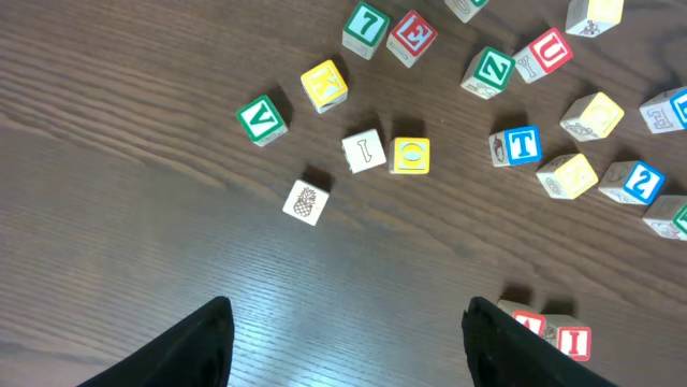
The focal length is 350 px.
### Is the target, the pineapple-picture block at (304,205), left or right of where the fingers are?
Left

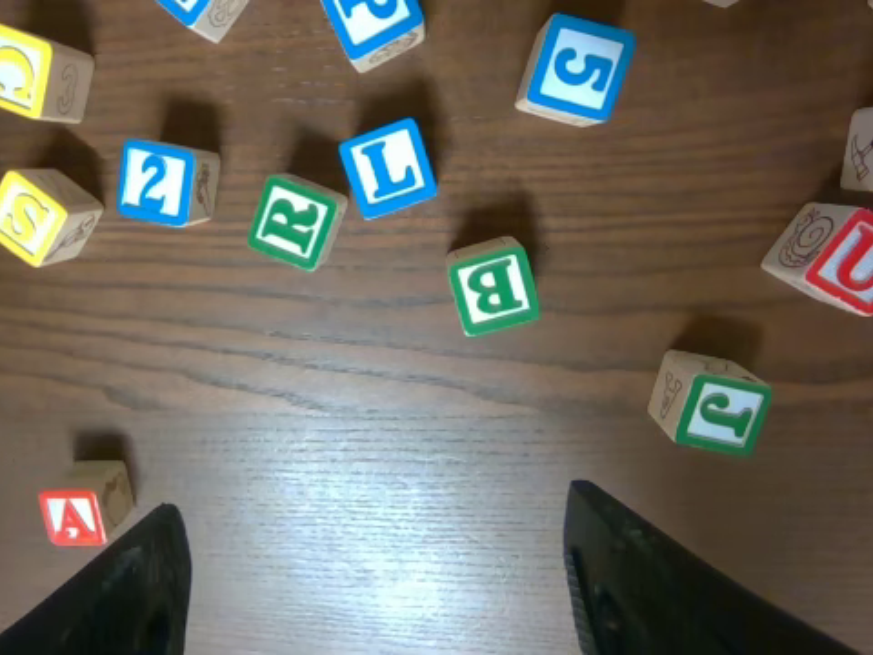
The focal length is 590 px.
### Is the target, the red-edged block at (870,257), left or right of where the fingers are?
Right

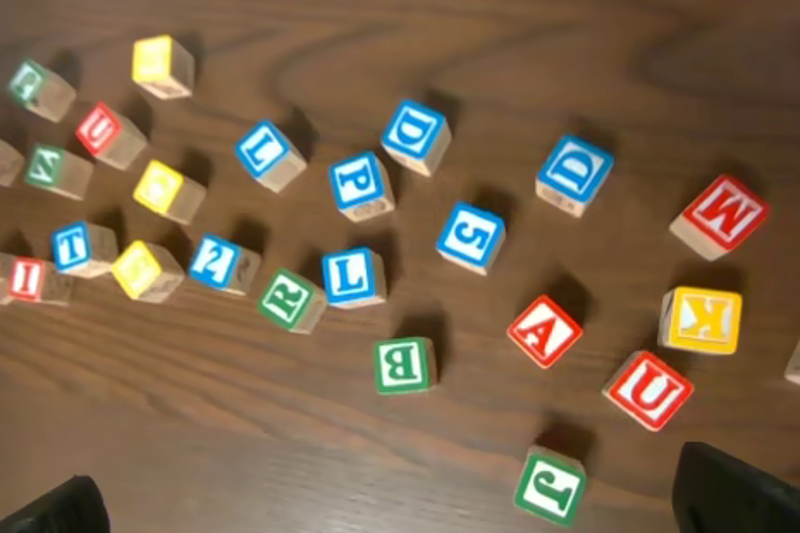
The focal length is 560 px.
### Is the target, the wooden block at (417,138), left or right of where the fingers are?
Right

